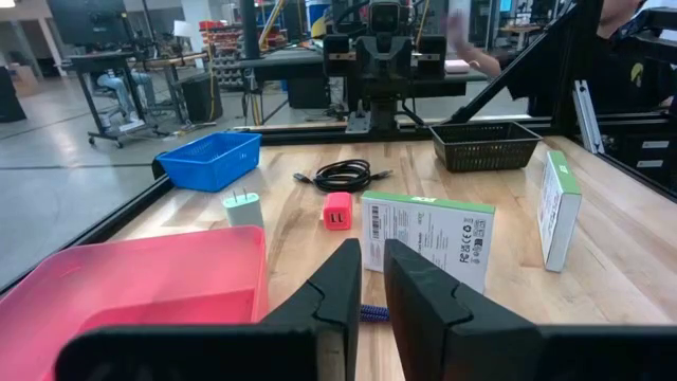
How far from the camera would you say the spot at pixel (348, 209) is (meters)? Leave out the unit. 0.445
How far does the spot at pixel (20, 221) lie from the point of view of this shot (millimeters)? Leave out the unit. 2039
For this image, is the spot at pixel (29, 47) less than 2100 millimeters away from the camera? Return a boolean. false
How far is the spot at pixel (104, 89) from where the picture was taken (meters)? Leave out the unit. 3.417
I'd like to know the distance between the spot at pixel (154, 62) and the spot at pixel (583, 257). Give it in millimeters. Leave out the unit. 4034
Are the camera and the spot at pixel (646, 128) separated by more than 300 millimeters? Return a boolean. true
